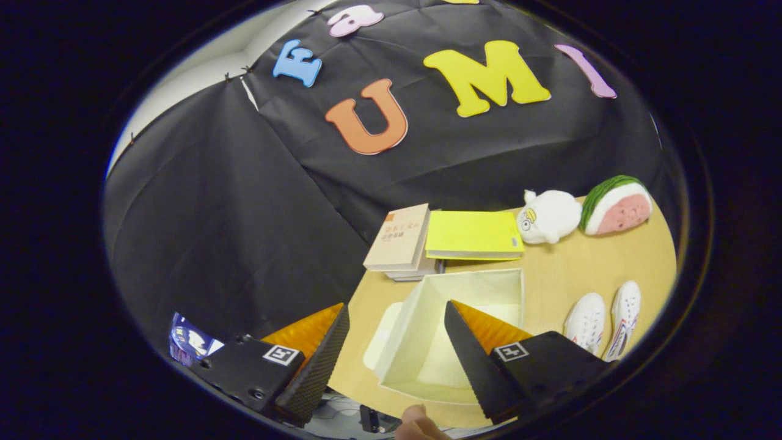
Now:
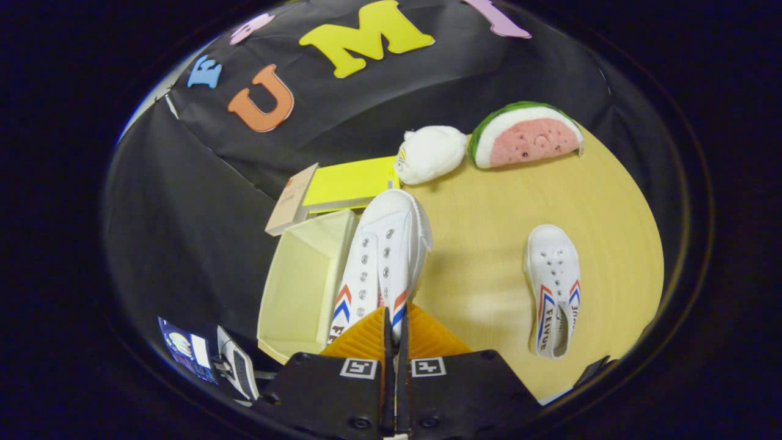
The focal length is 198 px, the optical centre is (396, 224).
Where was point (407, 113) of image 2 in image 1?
[517, 166]
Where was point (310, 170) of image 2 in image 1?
[419, 210]
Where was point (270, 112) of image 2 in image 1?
[377, 135]
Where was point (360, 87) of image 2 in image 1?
[478, 131]
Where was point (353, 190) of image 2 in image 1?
[477, 243]
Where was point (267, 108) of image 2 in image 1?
[375, 129]
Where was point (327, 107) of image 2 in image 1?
[444, 146]
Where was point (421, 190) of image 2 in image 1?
[539, 250]
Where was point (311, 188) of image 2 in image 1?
[429, 232]
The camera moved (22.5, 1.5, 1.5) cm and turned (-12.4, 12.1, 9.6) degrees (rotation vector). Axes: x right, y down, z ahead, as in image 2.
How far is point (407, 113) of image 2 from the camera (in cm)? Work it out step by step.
In image 1: (517, 166)
Lens distortion: too large to triangulate
Estimated depth ≈ 58.2 cm
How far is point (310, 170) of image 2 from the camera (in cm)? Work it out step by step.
In image 1: (419, 210)
Lens distortion: too large to triangulate
Estimated depth ≈ 62.3 cm
